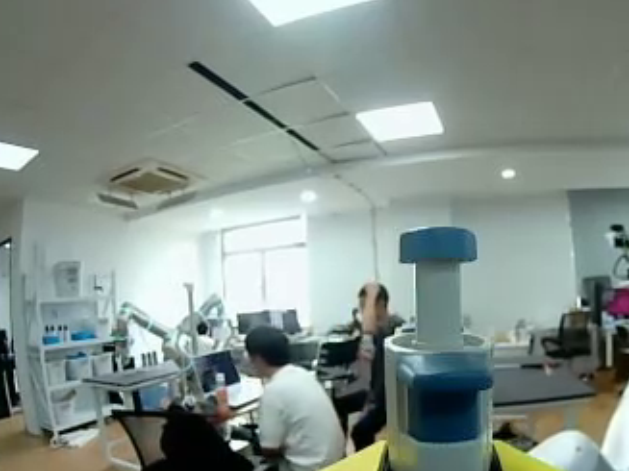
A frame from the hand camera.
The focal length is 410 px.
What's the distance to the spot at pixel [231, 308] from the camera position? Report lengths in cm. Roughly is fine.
623cm
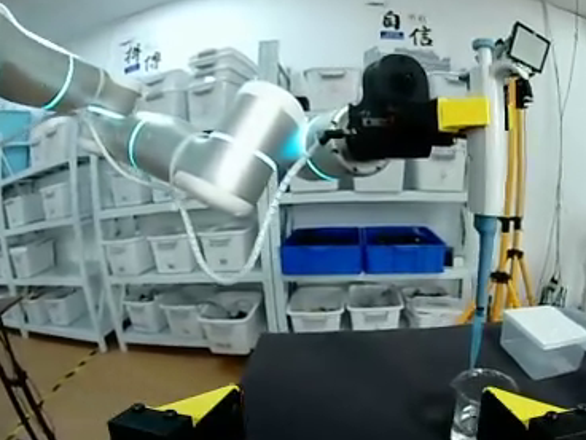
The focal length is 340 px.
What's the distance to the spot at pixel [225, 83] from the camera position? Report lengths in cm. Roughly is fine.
171cm
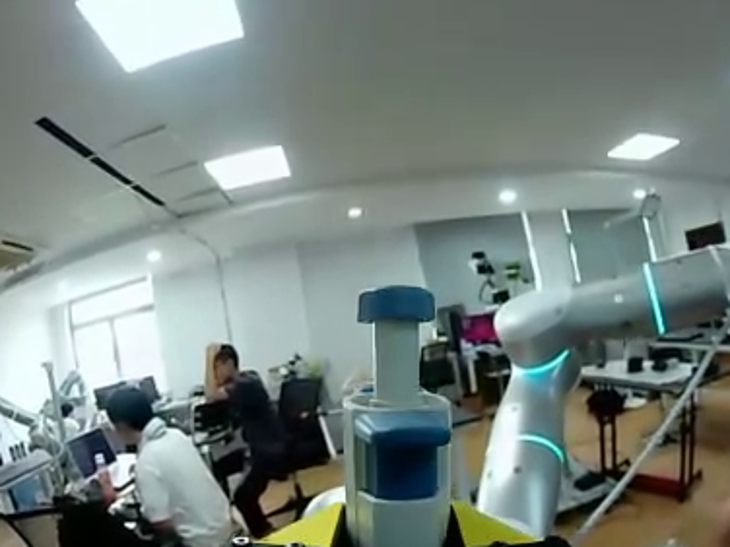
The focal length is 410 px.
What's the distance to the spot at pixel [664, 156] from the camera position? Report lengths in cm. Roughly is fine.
364cm
